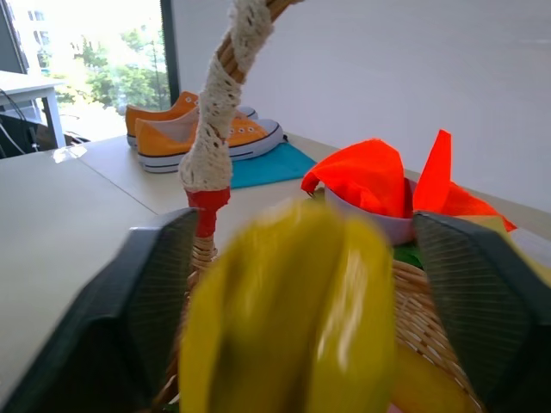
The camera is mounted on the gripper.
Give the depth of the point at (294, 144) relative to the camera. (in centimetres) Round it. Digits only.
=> 77
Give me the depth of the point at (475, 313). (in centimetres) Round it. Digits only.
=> 7
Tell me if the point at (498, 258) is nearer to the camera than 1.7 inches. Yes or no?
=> no
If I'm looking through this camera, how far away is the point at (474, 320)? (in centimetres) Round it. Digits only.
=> 7
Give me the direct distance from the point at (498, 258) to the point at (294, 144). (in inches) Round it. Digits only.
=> 28
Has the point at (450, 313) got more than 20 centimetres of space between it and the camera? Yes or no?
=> no
